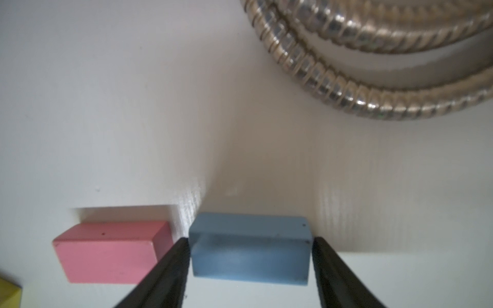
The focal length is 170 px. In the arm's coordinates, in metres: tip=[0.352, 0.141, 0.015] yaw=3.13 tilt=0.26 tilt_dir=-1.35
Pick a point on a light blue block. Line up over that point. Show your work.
Light blue block: at (250, 256)
Going straight down, the gripper lands at: (247, 251)
Offset right in the picture ≈ 0.002 m
Offset up in the picture ≈ 0.005 m (measured parallel to the ground, though from here the point appears below the landing spot)
Picture right, in the arm's axes = (cos(yaw), sin(yaw)) = (cos(3.13), sin(3.13)) = (-1.000, 0.012)
Picture up, in the arm's axes = (-sin(yaw), cos(yaw)) = (-0.012, -1.000)
Move = offset right × picture right + offset up × picture up = 0.002 × (-1.000, 0.012) + 0.005 × (-0.012, -1.000) = (-0.002, -0.005) m
New position = tip + move = (0.352, 0.141) + (-0.002, -0.005) = (0.350, 0.136) m
Length of the move = √((-0.002)² + (-0.005)²) = 0.005 m
Lined up before moving (within 0.02 m)? 0.005 < 0.02, so yes
